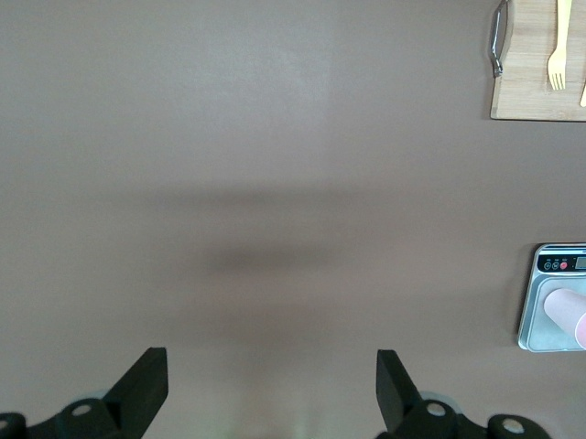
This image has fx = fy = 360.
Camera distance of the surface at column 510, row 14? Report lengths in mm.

495 mm

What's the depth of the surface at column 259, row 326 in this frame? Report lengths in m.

0.599 m

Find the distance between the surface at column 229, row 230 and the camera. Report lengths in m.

0.550 m

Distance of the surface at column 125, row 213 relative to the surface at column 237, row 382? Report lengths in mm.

347 mm

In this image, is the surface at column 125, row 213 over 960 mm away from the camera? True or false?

false

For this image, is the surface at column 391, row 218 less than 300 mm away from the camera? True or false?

false

